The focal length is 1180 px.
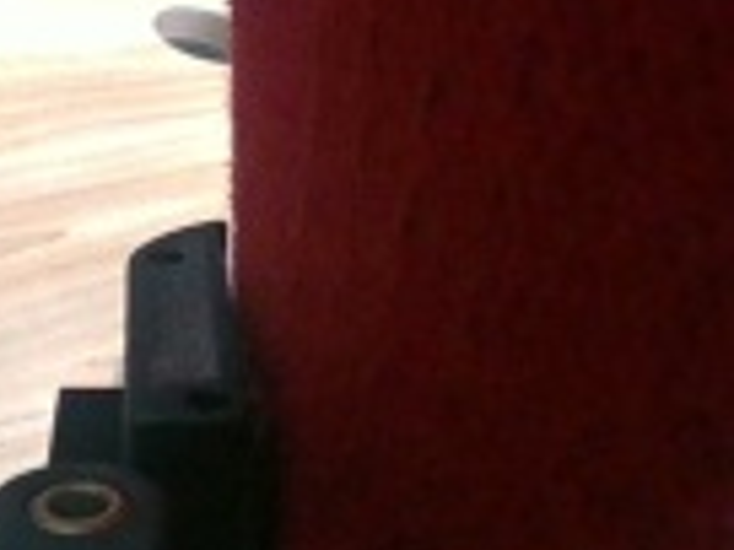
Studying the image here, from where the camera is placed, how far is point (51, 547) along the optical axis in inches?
2.69

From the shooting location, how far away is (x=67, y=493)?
7.4cm

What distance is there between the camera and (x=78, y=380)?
32.9 cm

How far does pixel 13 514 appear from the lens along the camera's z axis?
0.07 m

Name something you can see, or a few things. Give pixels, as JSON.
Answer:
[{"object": "red fabric", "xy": [682, 180]}]
